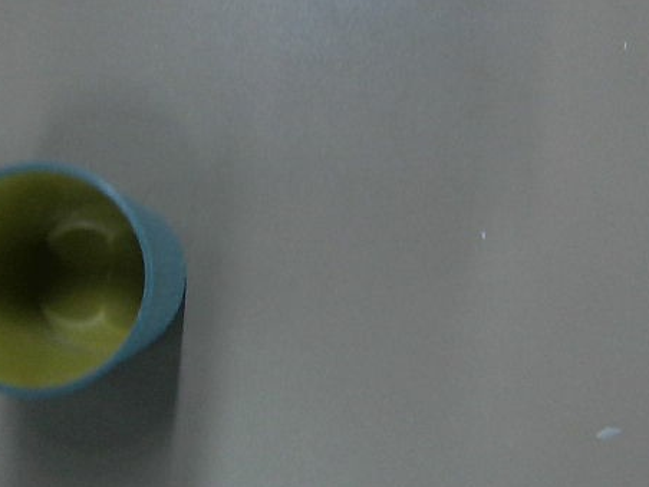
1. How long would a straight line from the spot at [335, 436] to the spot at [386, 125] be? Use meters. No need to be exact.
0.16 meters
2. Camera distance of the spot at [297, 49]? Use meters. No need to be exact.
0.35 meters
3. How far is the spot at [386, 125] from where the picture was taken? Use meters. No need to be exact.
0.35 meters
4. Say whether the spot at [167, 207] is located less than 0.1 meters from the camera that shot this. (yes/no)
no
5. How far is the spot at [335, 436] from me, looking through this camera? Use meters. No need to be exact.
0.34 meters
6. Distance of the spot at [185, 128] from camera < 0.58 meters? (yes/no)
yes
